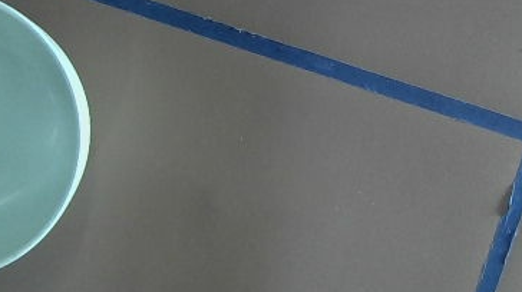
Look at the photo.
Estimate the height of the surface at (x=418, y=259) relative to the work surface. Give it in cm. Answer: 0.0
